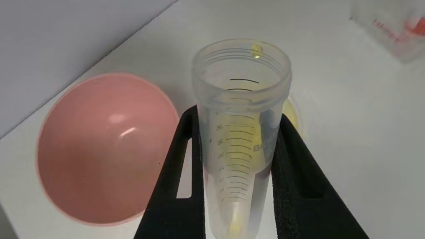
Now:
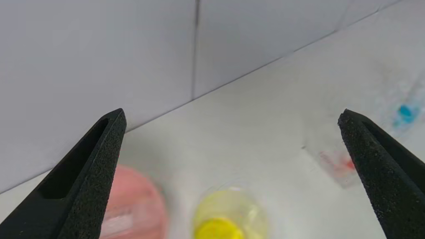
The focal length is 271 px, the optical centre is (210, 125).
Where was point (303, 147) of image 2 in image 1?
[350, 18]
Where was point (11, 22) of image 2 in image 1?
out of view
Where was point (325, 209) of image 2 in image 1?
[378, 91]
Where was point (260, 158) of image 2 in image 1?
[295, 41]
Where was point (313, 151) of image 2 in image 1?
[365, 21]
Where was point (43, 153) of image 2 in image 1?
[48, 72]
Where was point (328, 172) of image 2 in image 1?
[385, 45]
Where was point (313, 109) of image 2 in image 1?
out of view
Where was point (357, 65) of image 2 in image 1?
out of view
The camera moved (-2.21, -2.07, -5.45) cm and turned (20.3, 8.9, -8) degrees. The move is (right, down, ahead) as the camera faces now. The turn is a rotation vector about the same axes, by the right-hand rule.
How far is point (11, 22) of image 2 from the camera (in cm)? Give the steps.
In image 1: out of view, so can't triangulate
Depth ≈ 22.3 cm
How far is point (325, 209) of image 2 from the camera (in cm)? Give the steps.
In image 1: (378, 91)
Lens distortion: small
Corrected for the turn = (378, 91) rotated by (-20.3, -8.9, 8) degrees = (325, 207)
Disparity in y = 207 - 209 = -2 px, too small to triangulate
Depth ≈ 39.5 cm
